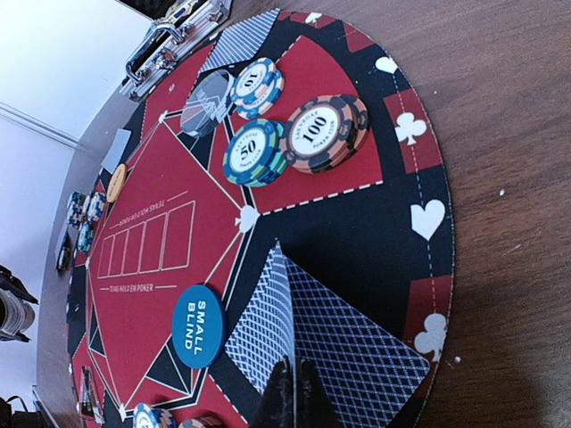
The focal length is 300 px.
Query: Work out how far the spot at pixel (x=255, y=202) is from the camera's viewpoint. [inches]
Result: 6.3
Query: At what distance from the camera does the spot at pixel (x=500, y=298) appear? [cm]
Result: 8.1
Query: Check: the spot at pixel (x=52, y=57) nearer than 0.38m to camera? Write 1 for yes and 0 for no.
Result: 0
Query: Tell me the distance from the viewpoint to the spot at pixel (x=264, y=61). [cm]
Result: 19.3
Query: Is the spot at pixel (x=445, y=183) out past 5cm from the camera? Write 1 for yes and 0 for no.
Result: 1
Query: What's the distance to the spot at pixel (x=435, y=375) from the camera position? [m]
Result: 0.085
